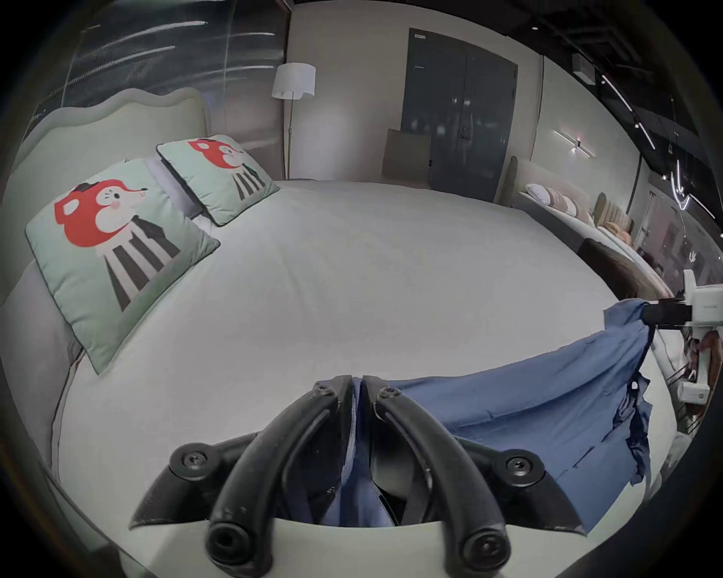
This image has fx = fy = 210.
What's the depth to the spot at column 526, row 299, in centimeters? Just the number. 37.8
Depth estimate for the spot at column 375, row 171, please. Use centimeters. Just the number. 231.3
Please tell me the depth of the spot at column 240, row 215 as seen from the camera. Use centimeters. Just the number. 62.8
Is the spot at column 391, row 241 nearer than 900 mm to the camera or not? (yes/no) Yes.
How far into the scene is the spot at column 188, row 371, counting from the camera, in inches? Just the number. 8.4
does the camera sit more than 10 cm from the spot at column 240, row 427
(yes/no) Yes.
